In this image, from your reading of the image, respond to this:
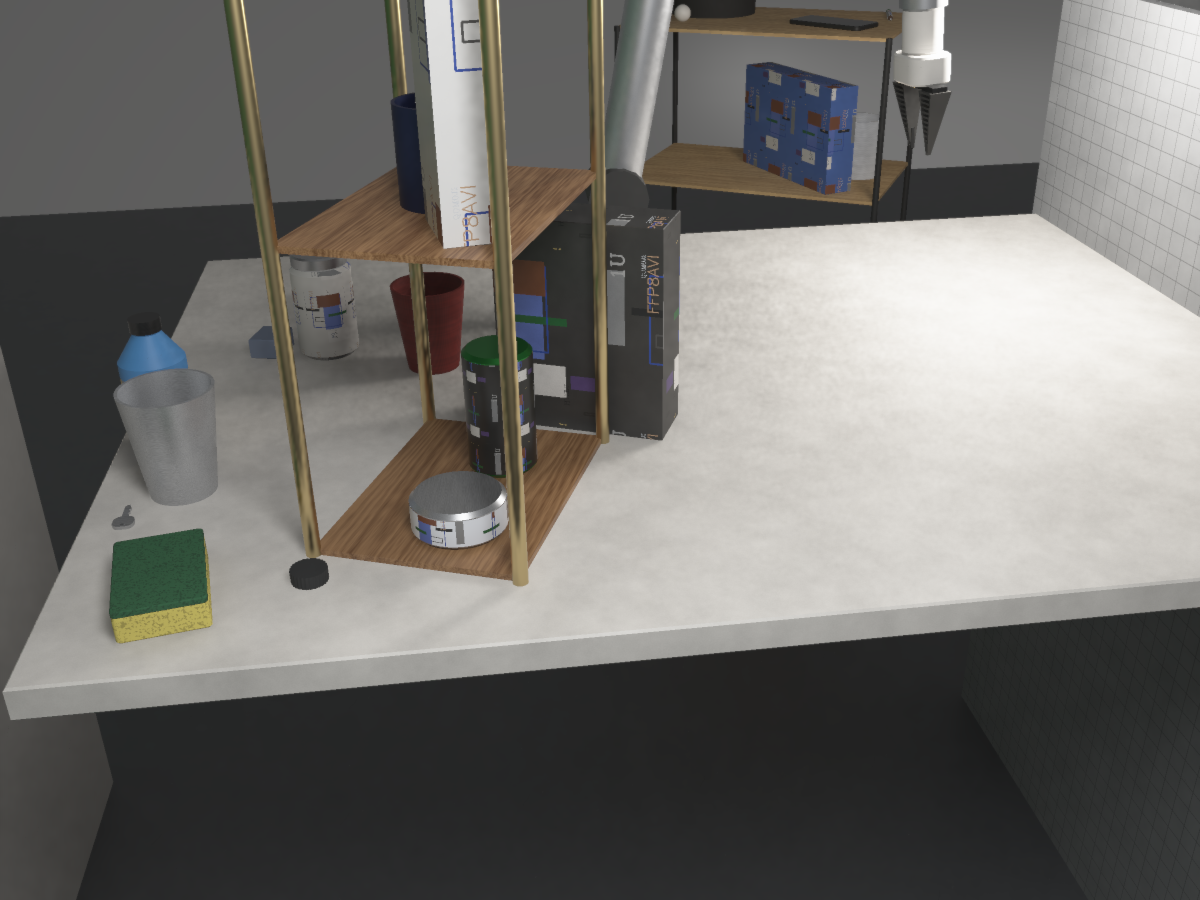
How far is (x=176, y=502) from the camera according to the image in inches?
44.66

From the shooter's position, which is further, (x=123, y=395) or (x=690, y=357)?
(x=690, y=357)

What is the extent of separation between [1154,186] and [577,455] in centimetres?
90.1

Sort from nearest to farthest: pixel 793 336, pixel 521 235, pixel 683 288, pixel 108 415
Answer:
pixel 521 235, pixel 793 336, pixel 683 288, pixel 108 415

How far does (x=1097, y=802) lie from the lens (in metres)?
1.858

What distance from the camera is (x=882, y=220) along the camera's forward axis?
5.111m

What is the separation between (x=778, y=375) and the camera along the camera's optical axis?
137.7 centimetres

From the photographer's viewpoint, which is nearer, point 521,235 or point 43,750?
point 521,235

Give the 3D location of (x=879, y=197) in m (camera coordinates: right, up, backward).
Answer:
(0.520, 0.470, -2.286)

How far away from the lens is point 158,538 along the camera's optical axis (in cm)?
102.8

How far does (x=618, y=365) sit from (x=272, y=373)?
1.437 ft

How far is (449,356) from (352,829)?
103.8cm

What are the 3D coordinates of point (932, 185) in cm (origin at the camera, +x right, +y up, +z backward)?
(150.8, 120.0, -557.6)

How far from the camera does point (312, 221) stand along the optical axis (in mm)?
986

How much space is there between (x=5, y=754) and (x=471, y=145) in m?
1.273

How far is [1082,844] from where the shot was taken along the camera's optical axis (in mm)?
1916

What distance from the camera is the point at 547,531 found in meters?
1.076
